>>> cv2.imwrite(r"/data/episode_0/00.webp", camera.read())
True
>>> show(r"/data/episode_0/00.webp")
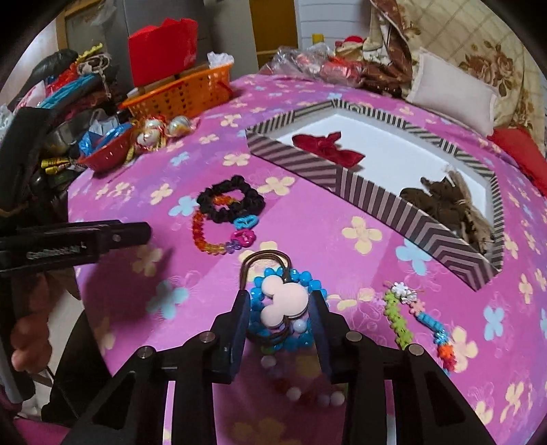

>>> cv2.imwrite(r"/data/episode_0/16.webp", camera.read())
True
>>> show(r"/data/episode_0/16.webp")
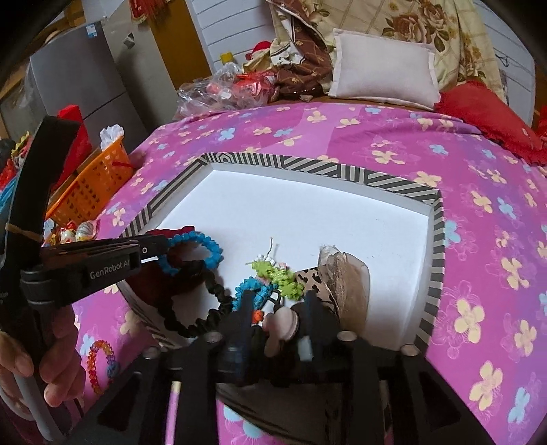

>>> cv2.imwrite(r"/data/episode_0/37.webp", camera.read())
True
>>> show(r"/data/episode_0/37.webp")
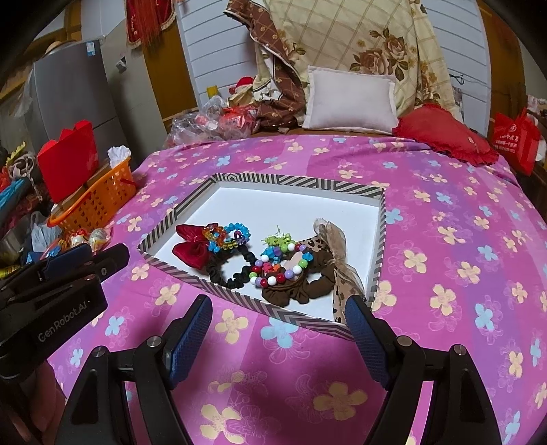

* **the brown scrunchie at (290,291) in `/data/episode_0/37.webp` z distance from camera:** 212mm
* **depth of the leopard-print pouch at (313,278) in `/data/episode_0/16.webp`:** 164mm
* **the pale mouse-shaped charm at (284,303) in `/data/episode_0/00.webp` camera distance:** 134mm
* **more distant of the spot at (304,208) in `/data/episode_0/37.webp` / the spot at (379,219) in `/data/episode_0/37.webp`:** the spot at (304,208) in `/data/episode_0/37.webp`
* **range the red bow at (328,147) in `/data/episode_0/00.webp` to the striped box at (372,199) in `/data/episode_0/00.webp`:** 102mm
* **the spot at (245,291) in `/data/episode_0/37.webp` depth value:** 239mm
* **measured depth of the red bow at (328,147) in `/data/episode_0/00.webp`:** 234mm
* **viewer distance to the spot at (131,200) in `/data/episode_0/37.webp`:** 512mm
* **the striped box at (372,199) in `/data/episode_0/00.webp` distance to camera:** 171mm
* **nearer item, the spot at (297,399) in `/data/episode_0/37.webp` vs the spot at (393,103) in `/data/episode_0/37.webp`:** the spot at (297,399) in `/data/episode_0/37.webp`
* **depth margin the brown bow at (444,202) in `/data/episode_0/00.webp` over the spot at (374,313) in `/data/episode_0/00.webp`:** 26mm
